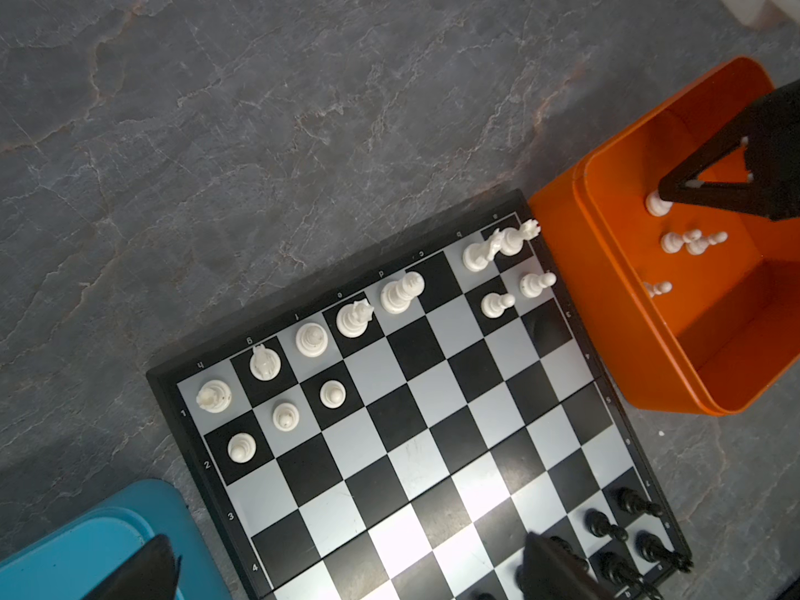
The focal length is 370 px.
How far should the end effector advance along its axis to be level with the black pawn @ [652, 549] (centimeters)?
10.6
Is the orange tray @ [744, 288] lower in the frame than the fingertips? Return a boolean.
False
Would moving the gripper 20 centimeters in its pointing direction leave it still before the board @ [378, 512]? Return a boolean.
False
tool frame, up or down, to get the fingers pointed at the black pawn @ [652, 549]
down
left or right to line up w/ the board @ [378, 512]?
right
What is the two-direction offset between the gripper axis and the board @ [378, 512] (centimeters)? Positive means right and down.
(+1.9, +10.9)
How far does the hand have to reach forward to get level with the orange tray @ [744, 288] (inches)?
9.3
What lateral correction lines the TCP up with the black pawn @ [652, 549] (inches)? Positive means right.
+8.3
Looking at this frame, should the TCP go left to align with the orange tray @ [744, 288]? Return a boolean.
False
